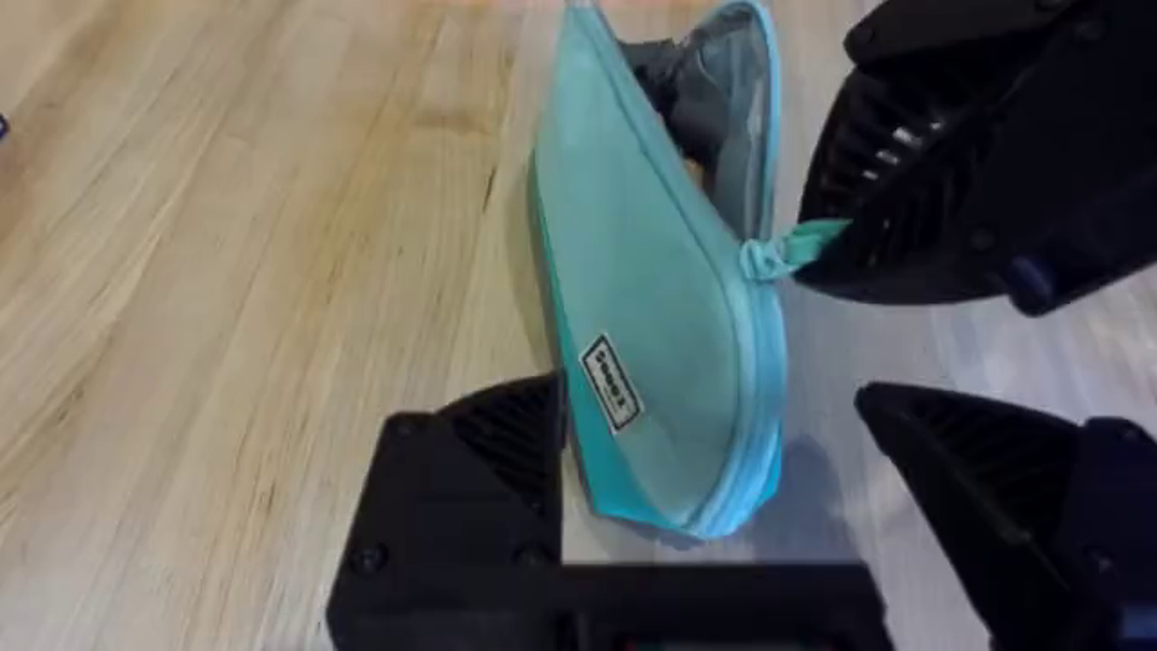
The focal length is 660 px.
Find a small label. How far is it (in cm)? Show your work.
Location: (617, 395)
Opposite edges: (591, 346), (629, 422)
Apparent size = √((629 - 591)² + (422 - 346)²) = 85 px
Real size ≈ 3.2 cm
Depth = focal length · real size / apparent size = 660 · 3.2 / 85 = 24.8 cm
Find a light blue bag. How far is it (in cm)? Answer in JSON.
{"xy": [664, 263], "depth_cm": 21.8}
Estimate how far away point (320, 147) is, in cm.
32.9
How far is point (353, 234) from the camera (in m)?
0.31
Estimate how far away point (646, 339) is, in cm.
22.5
